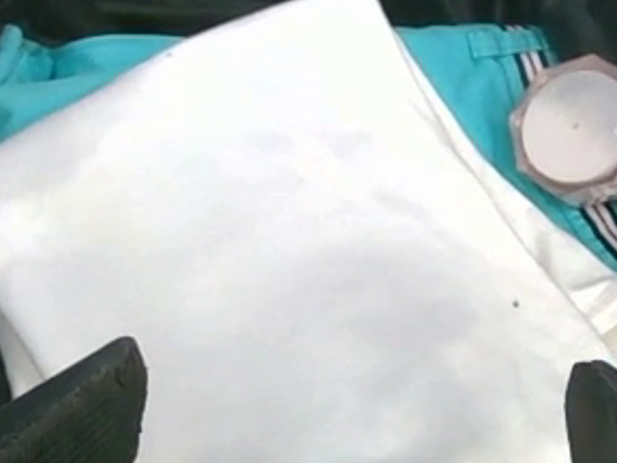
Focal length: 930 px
farther from camera: point (611, 446) or the jar at (588, 125)?
the jar at (588, 125)
Give the depth of the garment at (286, 288) relative to the camera.
~36.9 cm
Can you see whether point (405, 329) or point (590, 412) is farther from the camera?
point (405, 329)
If I drew a straight line from point (363, 382) to the garment at (286, 288), how long would it be?
~5.0 cm
What distance is point (549, 337) from the camera at?
~37.5 cm
Give the depth of point (493, 43) relative to the camera.
~46.6 cm
